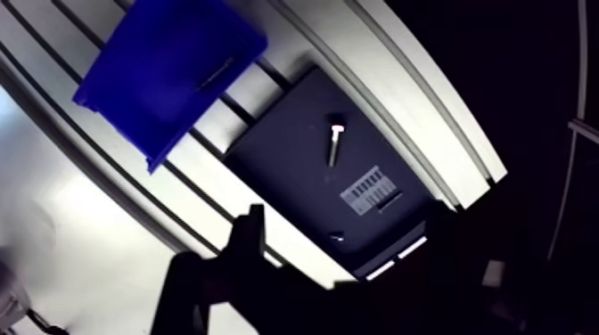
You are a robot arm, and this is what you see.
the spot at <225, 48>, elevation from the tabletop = 0.000 m
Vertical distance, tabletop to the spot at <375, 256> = 0.016 m
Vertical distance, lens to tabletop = 0.323 m
